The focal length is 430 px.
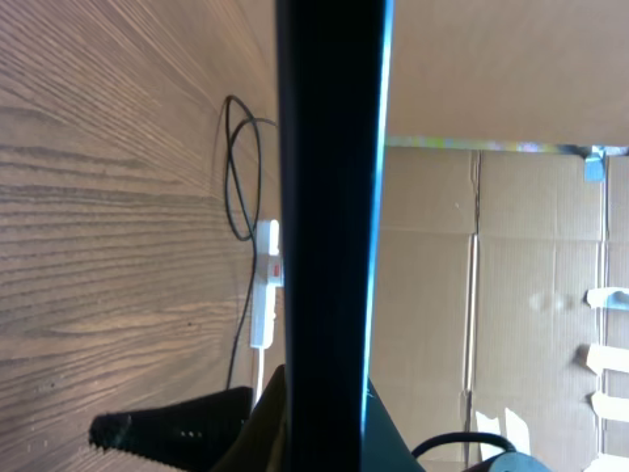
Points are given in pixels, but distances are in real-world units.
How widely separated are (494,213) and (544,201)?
12.2 cm

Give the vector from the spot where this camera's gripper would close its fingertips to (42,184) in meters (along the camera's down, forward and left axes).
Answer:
(-0.063, 0.143, 0.152)

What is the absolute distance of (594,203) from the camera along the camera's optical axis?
99.6cm

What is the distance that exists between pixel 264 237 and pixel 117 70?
403mm

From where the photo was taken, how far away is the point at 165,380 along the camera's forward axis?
39.8 cm

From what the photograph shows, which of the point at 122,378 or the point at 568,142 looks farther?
the point at 568,142

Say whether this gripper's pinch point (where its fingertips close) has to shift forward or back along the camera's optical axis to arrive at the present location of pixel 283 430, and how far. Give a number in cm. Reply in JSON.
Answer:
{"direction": "back", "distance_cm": 3.0}

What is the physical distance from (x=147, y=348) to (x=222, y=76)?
0.312 m

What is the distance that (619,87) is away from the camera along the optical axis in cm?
70.3

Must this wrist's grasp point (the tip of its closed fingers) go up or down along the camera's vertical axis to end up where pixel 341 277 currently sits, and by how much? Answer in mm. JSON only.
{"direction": "up", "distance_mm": 29}

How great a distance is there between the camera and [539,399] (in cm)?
98.8

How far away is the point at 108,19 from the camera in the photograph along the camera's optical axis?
287mm

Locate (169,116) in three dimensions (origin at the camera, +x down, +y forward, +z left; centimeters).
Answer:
(-10.6, 38.0, 12.8)

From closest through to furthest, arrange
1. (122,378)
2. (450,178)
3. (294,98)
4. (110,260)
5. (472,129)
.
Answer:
(294,98) → (110,260) → (122,378) → (472,129) → (450,178)

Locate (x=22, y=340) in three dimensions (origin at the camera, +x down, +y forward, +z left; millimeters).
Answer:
(55, 230, 155)

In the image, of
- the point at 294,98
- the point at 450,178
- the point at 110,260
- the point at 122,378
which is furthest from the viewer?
the point at 450,178

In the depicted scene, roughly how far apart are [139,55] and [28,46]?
110mm

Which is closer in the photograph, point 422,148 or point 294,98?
point 294,98

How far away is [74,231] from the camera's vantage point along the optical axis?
26.5 cm

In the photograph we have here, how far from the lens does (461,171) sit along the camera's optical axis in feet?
3.439

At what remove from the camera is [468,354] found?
101.8 cm

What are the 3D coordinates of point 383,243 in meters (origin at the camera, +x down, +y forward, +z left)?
(0.018, 1.064, -0.173)

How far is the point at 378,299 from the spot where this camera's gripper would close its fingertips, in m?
0.983

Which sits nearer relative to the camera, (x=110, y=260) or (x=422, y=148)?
(x=110, y=260)

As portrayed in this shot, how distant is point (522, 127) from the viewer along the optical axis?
0.915 meters

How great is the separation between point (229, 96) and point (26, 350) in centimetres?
38.3

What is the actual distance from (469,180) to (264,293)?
634mm
